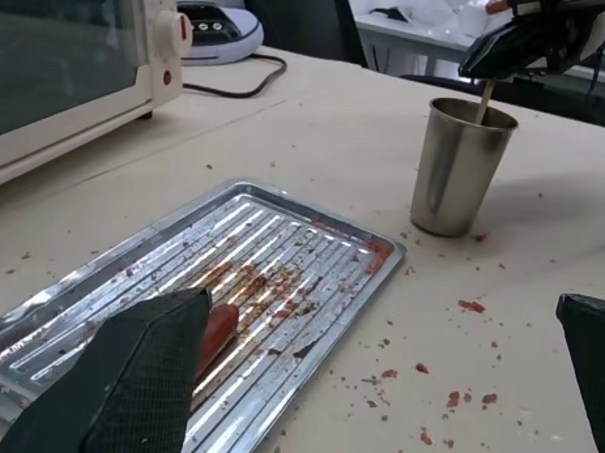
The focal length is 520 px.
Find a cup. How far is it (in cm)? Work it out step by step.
Location: (461, 150)
Opposite edges: (451, 236), (475, 103)
Size in the image = sqrt((475 - 451)^2 + (236 - 103)^2) = 135 px
True size ≈ 9.8 cm
Distance from the camera = focal length * true size / size in the image = 520 * 9.8 / 135 = 37.7 cm
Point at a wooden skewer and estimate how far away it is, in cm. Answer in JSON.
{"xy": [485, 99], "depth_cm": 35.8}
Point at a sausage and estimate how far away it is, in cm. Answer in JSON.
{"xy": [224, 317], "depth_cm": 25.6}
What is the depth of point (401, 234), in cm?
37.9
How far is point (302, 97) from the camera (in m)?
0.64
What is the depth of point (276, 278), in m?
0.31
